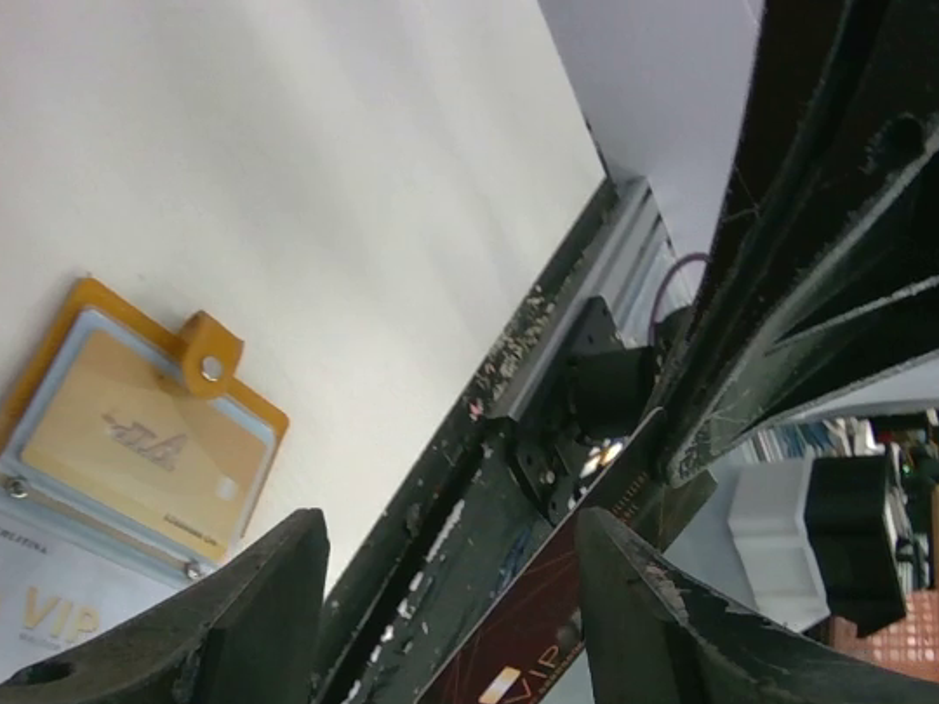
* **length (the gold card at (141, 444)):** 86mm
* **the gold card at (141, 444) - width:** 50mm
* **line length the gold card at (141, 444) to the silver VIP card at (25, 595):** 63mm
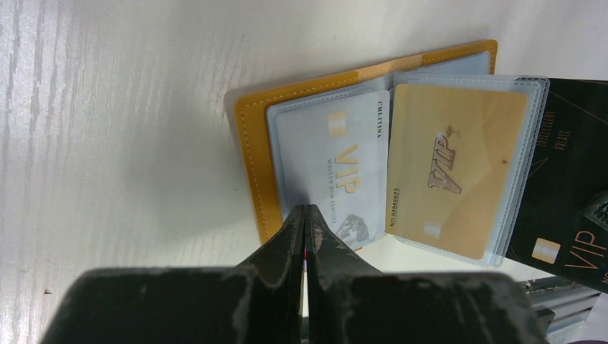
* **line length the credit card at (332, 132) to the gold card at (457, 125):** 55mm
